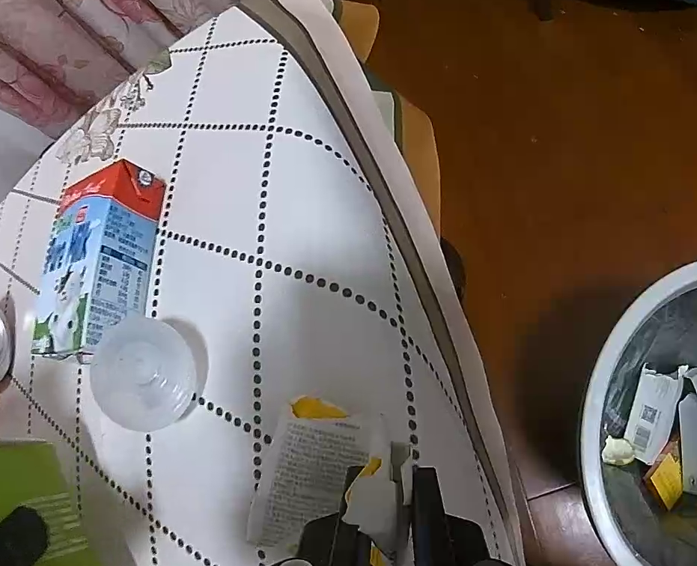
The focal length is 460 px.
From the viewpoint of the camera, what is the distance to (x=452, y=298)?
0.692 ft

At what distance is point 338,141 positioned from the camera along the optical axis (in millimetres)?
189

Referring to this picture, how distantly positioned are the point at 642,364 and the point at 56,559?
50.5 cm

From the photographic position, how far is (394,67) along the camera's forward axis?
74.5 centimetres

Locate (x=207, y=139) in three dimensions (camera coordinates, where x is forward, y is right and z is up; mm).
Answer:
(203, -66, 69)

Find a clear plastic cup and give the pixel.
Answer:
[147, 372]

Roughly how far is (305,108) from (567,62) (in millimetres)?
634

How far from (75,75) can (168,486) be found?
0.810m

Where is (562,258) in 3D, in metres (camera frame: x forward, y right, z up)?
(0.540, 0.268, 0.038)

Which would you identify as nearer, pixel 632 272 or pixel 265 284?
pixel 265 284

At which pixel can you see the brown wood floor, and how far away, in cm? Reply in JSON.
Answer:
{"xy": [656, 140], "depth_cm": 53.3}

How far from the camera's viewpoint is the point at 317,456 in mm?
131

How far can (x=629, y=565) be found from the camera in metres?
0.202

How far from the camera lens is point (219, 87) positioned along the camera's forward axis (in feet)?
0.705

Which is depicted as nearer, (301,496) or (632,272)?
(301,496)

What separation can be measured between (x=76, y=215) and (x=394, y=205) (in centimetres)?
14.4

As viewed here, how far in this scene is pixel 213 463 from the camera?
5.95 inches

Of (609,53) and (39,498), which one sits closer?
(39,498)

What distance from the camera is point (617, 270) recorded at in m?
0.508
